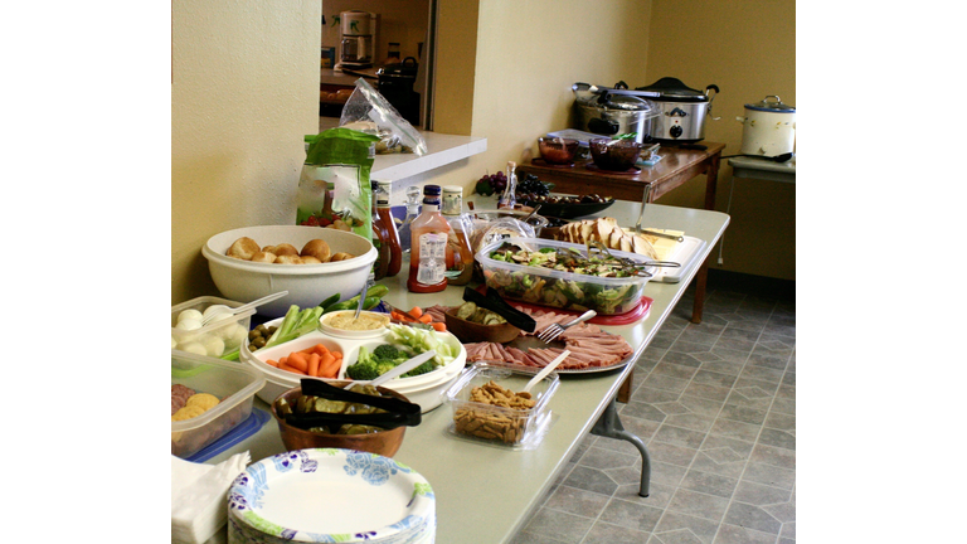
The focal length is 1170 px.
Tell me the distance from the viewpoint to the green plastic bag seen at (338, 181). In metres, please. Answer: Looks like 2.369 m.
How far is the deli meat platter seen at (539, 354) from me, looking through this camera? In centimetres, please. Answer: Close to 211.5 cm.
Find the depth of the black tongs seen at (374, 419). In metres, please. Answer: 1.653 m, roughly.
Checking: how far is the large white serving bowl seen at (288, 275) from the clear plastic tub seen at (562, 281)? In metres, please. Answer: approx 0.586 m
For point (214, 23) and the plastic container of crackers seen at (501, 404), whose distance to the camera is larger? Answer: Point (214, 23), by depth.
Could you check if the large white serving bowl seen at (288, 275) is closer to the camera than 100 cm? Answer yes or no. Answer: no
